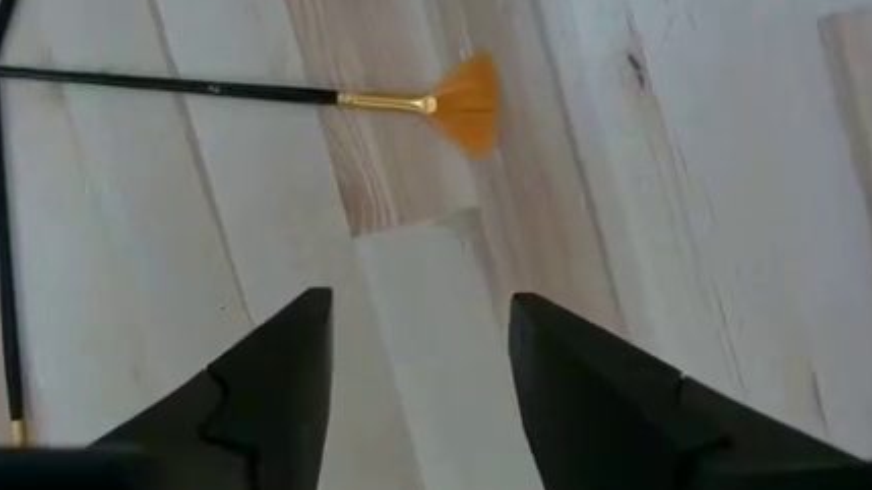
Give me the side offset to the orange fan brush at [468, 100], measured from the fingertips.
Right: 0.023 m
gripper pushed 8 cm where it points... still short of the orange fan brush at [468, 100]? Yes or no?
Yes
